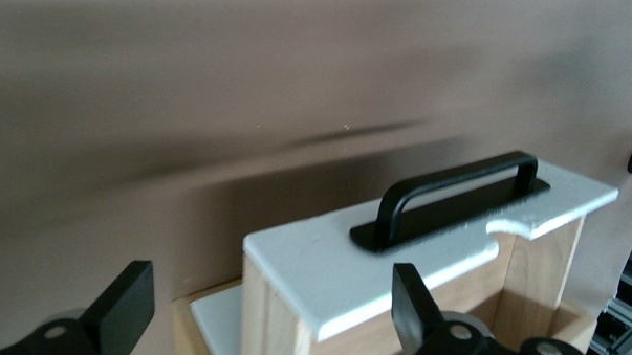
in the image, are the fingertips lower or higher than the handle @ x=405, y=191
lower
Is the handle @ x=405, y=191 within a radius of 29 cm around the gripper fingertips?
yes
